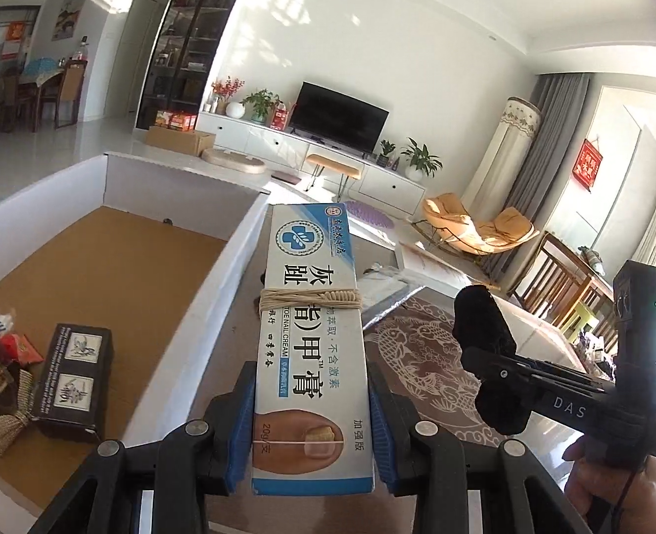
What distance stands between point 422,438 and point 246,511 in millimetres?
194

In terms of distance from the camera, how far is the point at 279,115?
272.4 cm

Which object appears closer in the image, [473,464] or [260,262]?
[473,464]

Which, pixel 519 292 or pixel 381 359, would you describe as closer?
pixel 381 359

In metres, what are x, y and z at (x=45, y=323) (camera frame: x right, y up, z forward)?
(-0.303, -0.053, 0.218)

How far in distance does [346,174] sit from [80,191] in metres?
2.406

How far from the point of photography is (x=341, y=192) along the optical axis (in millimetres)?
2860

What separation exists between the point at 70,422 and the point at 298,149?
9.684 feet

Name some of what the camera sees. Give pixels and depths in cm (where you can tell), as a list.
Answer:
- burlap bow (12, 427)
- tan rubber band (311, 300)
- shallow white cardboard tray (197, 276)
- matte black rectangular box (71, 385): 15.7 cm

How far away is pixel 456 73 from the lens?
2504mm

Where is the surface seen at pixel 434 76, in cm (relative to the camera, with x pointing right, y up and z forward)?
(110.9, 197.1, 255.1)

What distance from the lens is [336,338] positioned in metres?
0.112

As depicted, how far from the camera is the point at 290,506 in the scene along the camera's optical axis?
0.188m

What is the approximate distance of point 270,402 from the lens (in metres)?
0.094

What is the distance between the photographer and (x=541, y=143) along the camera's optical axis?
2.221 m

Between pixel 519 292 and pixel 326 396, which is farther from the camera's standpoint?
pixel 519 292

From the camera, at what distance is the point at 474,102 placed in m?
2.604

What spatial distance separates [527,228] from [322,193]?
181.9 centimetres
